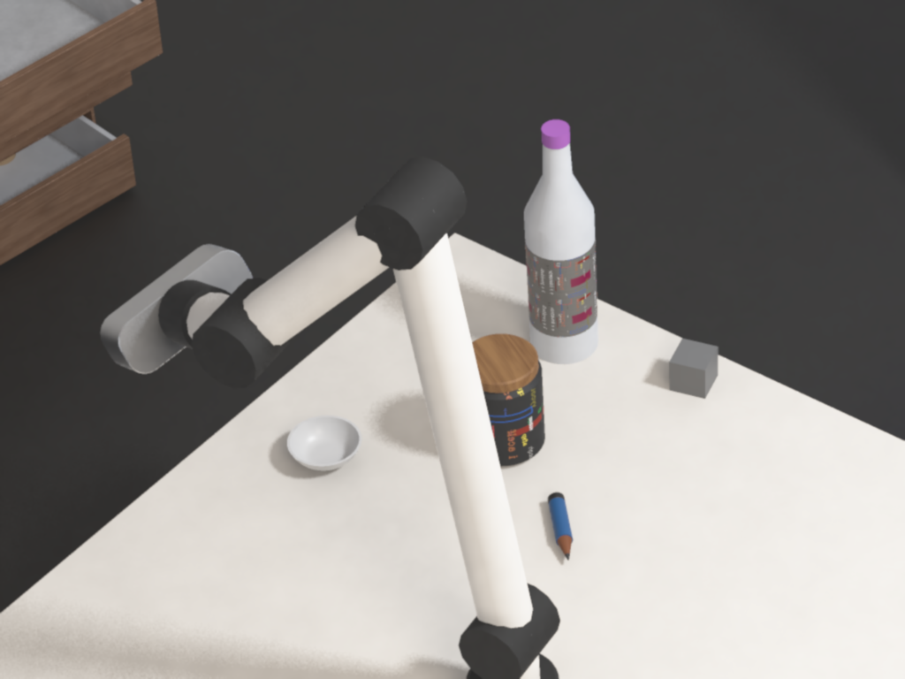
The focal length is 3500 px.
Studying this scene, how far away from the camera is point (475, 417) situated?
325.2 centimetres

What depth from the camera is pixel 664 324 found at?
4853mm

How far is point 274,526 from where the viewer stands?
371.1 centimetres

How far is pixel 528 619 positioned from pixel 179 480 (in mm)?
533

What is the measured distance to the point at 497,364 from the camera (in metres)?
3.705

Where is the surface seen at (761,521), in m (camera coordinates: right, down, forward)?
(0.325, 0.191, 3.679)

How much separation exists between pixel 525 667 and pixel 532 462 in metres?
0.406

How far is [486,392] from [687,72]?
169.0cm

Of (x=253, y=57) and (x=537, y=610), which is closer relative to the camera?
(x=537, y=610)

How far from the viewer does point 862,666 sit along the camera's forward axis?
3514mm

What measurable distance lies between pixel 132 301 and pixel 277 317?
217mm

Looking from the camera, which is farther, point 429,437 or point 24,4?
point 24,4

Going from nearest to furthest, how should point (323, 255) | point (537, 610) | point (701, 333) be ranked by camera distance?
point (323, 255), point (537, 610), point (701, 333)

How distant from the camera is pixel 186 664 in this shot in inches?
140.34

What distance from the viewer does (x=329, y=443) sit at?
3799 millimetres

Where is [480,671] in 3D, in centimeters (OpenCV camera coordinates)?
(2.7, 32.6, 343.3)

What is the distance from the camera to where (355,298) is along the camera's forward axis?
4.930m

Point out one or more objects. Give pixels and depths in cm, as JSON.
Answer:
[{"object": "block", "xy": [693, 368], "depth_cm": 380.6}, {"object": "bottle", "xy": [560, 257], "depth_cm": 378.3}]
